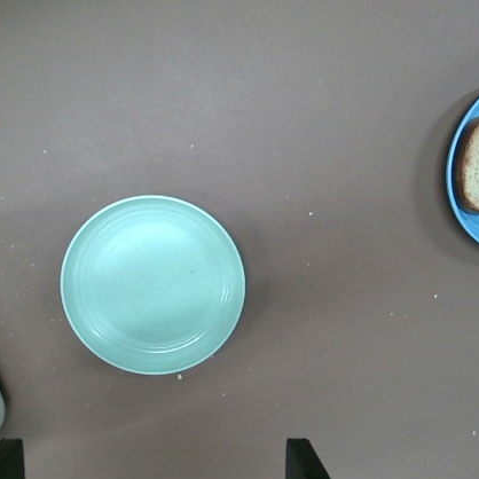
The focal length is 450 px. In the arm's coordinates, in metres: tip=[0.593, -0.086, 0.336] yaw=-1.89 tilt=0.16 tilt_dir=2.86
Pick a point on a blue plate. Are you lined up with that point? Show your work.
Blue plate: at (154, 274)
Where the gripper would land: (173, 262)
Gap right in the image ≈ -0.021 m
Gap up in the image ≈ -0.013 m
Image right, in the arm's axes = (cos(yaw), sin(yaw)) = (cos(-1.89), sin(-1.89)) = (-0.314, -0.949)
Image up, in the arm's axes = (-sin(yaw), cos(yaw)) = (0.949, -0.314)
Move = gap right · image right + gap up · image up = -0.021 · (-0.314, -0.949) + (-0.013) · (0.949, -0.314) = (-0.006, 0.024) m
New position = tip + move = (0.593, -0.086) + (-0.006, 0.024) = (0.587, -0.062) m
Length of the move = √((-0.006)² + 0.024²) = 0.025 m
Lined up (within 0.02 m)? 0.025 ≥ 0.02, so no
